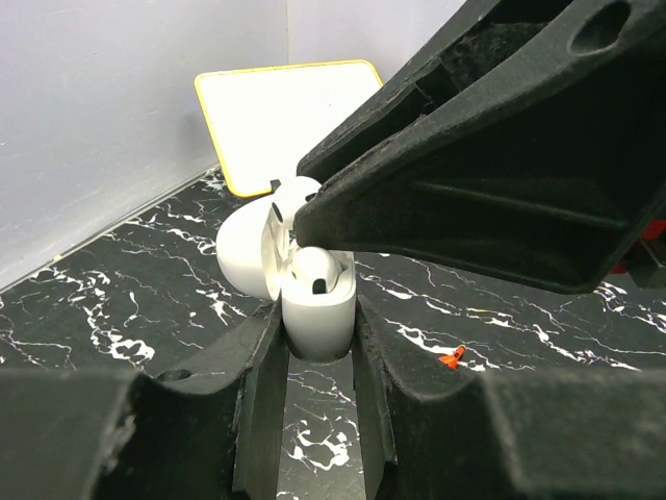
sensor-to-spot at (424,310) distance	40.8 centimetres
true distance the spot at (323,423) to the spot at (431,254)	23.9 centimetres
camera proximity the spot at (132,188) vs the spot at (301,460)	The spot at (301,460)
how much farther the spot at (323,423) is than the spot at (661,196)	22.9 centimetres
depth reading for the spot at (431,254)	11.3 centimetres
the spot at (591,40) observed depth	7.0 centimetres
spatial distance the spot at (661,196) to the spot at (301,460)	27.3 centimetres
